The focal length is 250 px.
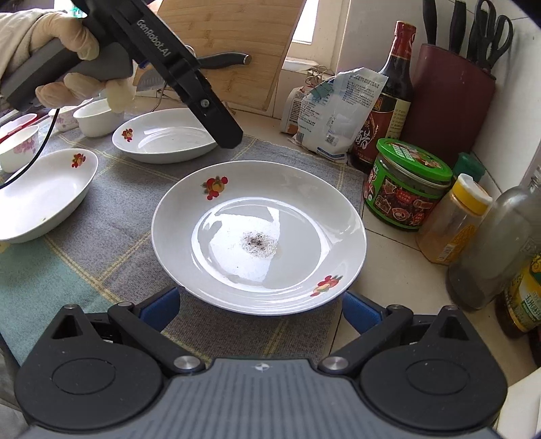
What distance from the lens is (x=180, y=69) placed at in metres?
0.100

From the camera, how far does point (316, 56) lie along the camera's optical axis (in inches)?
17.52

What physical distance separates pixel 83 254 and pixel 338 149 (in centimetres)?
34.1

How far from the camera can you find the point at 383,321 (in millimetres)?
76

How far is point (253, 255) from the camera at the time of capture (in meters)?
0.211

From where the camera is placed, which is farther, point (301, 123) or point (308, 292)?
point (301, 123)

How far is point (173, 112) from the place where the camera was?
1.264 ft

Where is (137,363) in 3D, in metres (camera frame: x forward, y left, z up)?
(0.050, 0.031, -0.033)

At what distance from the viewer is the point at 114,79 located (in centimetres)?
14.3

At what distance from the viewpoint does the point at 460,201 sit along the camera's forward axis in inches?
7.62

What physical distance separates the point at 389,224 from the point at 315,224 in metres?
0.106

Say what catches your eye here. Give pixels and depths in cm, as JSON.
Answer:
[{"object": "white plate", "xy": [259, 236], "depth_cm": 22.7}, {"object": "spice shaker", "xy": [453, 226], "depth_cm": 20.5}, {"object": "grey mat", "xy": [112, 216], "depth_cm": 23.1}, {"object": "green-lidded jar", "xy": [406, 189], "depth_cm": 23.6}, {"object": "knife block", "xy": [450, 101], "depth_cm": 23.4}]

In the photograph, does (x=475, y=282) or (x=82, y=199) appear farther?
(x=82, y=199)

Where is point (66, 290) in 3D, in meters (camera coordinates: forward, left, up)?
(0.164, 0.168, -0.051)

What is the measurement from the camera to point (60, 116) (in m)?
0.344

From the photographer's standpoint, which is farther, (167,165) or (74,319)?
(167,165)

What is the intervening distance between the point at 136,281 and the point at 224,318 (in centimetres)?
7.9

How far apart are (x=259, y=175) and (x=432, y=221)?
204 millimetres
